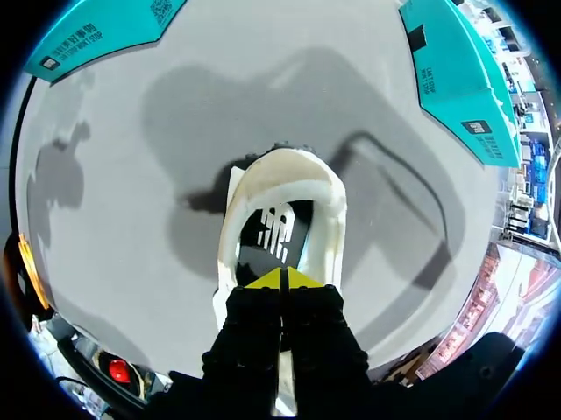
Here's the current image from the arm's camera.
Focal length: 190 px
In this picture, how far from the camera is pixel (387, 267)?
9.4 inches

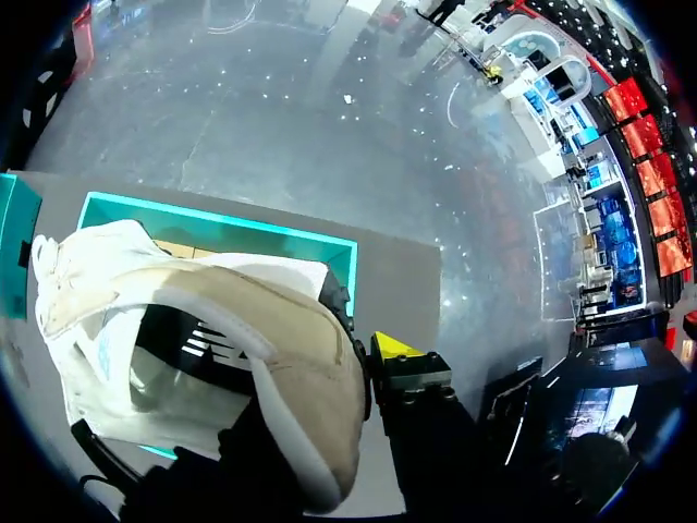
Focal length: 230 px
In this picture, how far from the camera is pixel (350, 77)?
64.2 inches

